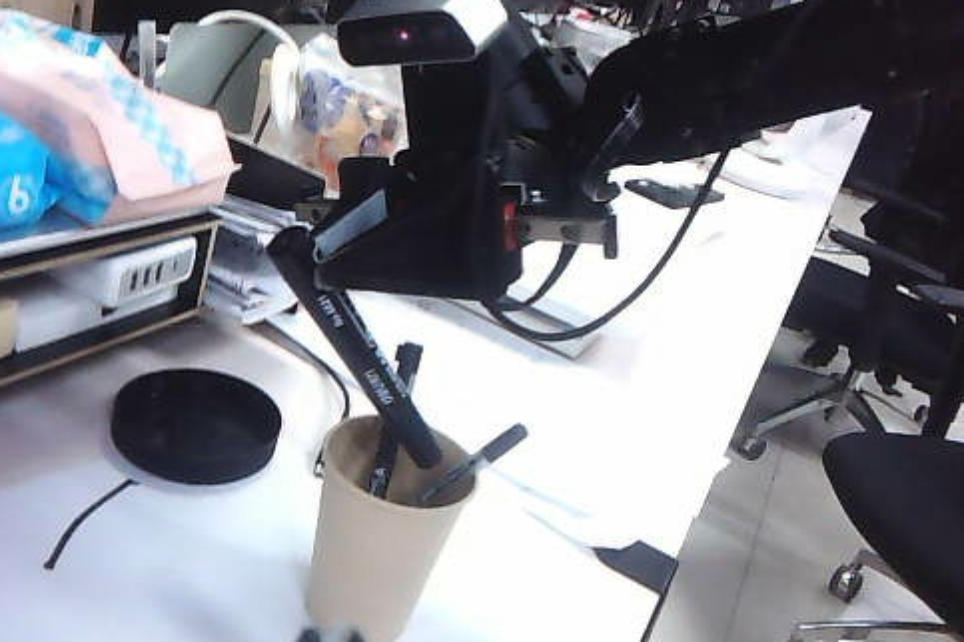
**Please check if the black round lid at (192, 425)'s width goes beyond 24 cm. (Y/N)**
N

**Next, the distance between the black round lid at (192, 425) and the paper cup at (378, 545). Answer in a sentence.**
Measured in 3D, the distance from the black round lid at (192, 425) to the paper cup at (378, 545) is 19.7 cm.

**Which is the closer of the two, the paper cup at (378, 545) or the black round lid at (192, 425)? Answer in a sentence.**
From the camera's viewpoint, the closer of the paper cup at (378, 545) and the black round lid at (192, 425) is the paper cup.

